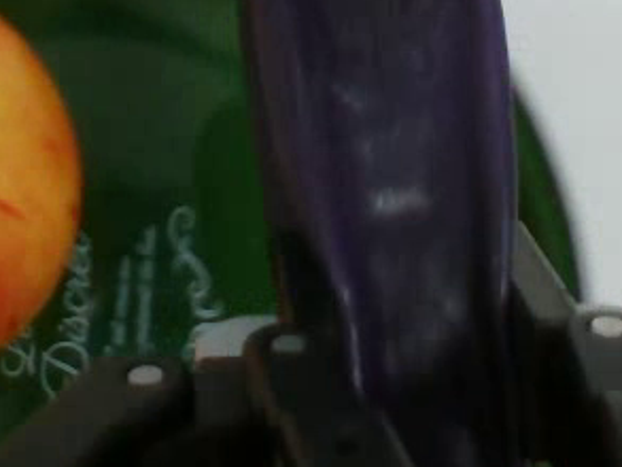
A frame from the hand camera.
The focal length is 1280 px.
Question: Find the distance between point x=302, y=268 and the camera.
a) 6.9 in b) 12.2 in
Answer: a

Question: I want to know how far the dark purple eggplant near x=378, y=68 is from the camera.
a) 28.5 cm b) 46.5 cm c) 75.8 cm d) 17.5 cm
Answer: d

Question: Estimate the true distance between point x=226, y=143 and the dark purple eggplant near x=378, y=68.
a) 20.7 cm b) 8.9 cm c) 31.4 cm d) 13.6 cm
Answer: d

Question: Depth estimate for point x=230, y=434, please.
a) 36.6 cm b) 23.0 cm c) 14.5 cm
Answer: c

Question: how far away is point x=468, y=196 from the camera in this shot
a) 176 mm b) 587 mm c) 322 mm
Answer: a

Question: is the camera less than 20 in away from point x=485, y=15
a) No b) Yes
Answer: b

